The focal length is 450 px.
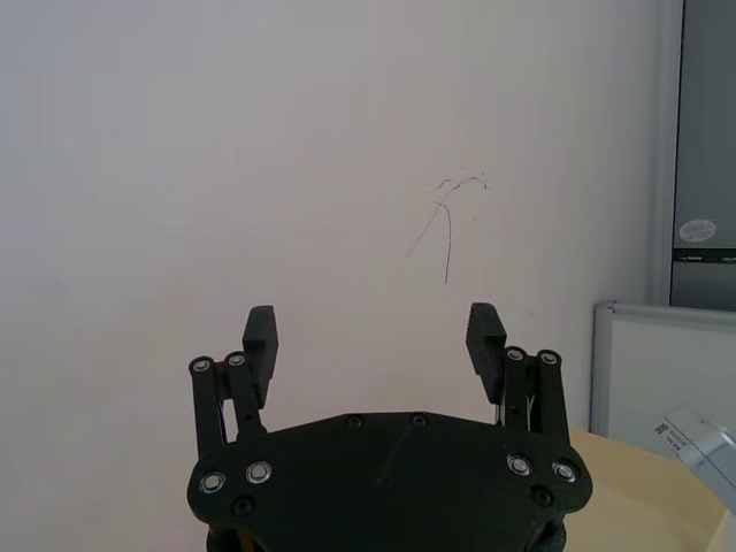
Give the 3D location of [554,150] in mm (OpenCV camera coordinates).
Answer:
(288, -196, 689)

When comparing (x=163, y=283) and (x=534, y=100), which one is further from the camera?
(x=534, y=100)

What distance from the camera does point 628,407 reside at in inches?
32.64

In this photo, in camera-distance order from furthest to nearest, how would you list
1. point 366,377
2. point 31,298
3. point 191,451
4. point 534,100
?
1. point 534,100
2. point 366,377
3. point 191,451
4. point 31,298

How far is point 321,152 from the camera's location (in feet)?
1.348

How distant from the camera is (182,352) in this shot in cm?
35.1

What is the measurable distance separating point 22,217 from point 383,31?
1.146ft

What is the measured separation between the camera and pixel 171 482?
0.356 meters

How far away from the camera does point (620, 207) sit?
0.878m

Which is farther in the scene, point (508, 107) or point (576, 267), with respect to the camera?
point (576, 267)

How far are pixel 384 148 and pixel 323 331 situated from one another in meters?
0.194

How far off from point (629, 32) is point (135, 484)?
1.011 metres

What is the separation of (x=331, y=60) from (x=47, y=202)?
0.845ft

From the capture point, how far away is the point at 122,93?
302 millimetres

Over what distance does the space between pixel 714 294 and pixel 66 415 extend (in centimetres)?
111.7

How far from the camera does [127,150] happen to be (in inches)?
12.12

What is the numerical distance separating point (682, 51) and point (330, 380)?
101.8 centimetres

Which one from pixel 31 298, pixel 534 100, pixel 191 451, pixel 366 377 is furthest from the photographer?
pixel 534 100

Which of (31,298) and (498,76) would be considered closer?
(31,298)

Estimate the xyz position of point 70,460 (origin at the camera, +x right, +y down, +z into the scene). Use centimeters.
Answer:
(-20.3, 12.5, 30.7)

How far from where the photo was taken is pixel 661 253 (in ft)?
3.301

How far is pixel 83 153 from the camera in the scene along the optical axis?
291 mm

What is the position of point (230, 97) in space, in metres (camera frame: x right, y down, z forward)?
(-0.106, -0.141, 0.350)
